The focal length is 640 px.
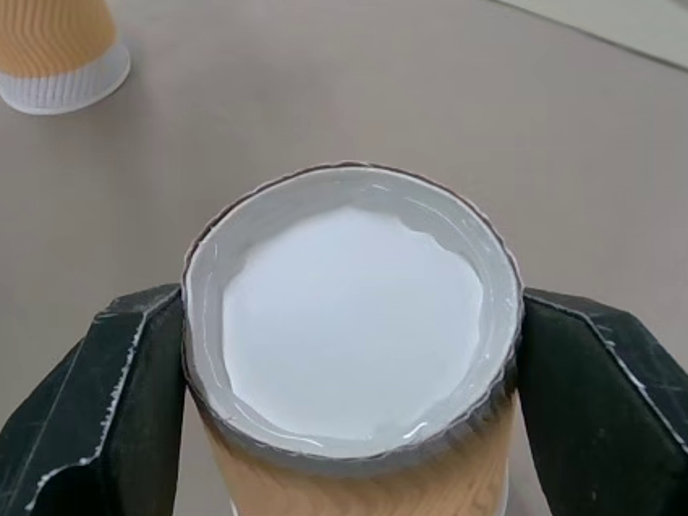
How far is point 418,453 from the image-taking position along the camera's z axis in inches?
3.31

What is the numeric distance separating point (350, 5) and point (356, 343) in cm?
30.3

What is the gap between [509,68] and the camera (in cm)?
31.5

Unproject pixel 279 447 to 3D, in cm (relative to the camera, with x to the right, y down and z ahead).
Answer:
(-0.9, 2.5, 8.4)

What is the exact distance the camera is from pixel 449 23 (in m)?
0.34

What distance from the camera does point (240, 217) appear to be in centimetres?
11.1

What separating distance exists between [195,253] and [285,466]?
40mm

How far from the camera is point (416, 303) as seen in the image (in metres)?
0.10

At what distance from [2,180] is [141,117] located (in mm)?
68

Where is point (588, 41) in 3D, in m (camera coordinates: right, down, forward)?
(0.121, -0.108, 0.329)

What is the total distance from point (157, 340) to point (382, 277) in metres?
0.04

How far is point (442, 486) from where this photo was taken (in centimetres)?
8.9

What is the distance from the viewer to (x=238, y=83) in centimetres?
31.0

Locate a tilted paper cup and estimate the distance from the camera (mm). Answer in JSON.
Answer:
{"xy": [348, 324], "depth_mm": 97}

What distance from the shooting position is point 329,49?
0.33 m

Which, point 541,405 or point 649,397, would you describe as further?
point 541,405

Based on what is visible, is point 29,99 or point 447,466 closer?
point 447,466

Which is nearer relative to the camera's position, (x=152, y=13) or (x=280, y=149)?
(x=280, y=149)
